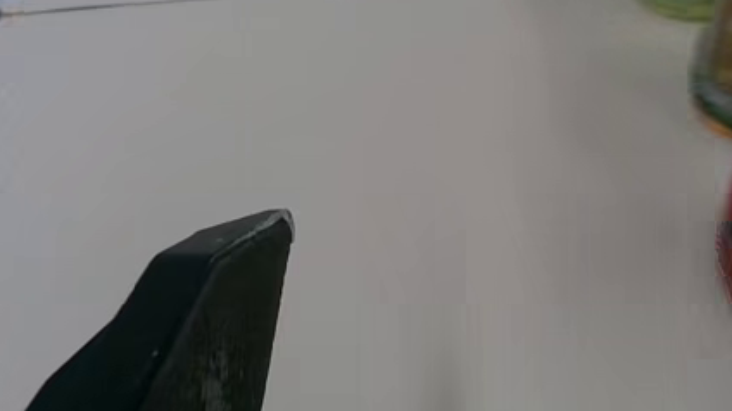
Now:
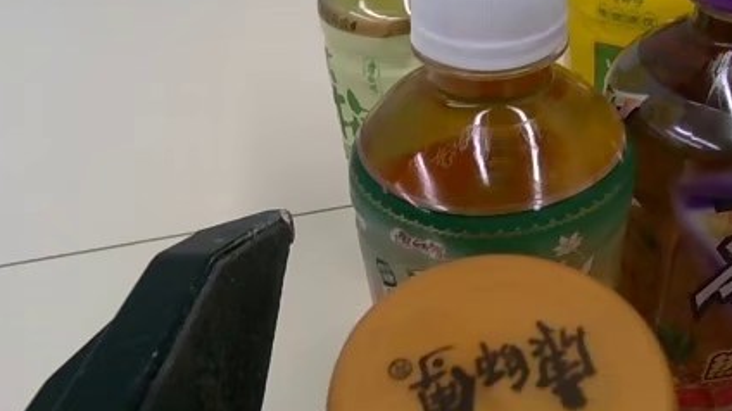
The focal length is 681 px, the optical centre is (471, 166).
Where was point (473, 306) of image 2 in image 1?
out of view
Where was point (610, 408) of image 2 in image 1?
out of view
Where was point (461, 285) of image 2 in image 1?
out of view
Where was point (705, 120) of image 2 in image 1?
out of view
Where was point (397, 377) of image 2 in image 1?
out of view
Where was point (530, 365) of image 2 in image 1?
out of view
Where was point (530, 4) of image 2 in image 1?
out of view
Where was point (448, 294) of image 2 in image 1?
out of view
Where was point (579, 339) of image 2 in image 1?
out of view
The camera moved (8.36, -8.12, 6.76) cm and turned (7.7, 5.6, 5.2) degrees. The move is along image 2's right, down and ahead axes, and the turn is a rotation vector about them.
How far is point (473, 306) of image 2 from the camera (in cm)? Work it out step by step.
Same point in image 1: out of view, so can't triangulate
Depth ≈ 7.0 cm
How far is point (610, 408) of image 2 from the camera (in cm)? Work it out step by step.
Same point in image 1: out of view, so can't triangulate
Depth ≈ 6.0 cm
